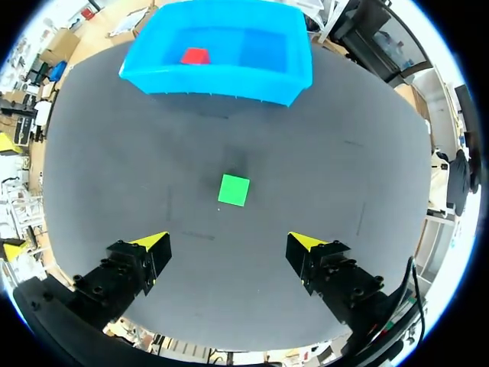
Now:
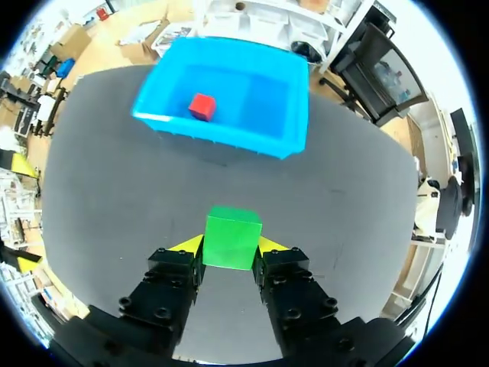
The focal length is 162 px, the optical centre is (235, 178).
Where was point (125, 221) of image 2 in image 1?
[121, 195]
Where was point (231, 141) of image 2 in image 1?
[230, 88]
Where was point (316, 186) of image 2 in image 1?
[330, 136]
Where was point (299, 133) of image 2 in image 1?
[304, 69]
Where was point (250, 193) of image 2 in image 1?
[257, 144]
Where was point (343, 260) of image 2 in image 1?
[365, 224]
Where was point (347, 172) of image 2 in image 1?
[361, 124]
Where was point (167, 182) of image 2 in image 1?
[162, 143]
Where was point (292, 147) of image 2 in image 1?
[298, 81]
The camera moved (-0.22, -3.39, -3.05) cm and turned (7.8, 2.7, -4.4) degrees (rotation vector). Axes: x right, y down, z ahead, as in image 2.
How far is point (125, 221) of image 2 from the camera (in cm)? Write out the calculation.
Match in image 1: (121, 195)
Lens distortion: too large to triangulate
Depth: about 22.3 cm
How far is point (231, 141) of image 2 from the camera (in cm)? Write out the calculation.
Match in image 1: (230, 88)
Lens distortion: too large to triangulate
Depth: about 21.7 cm
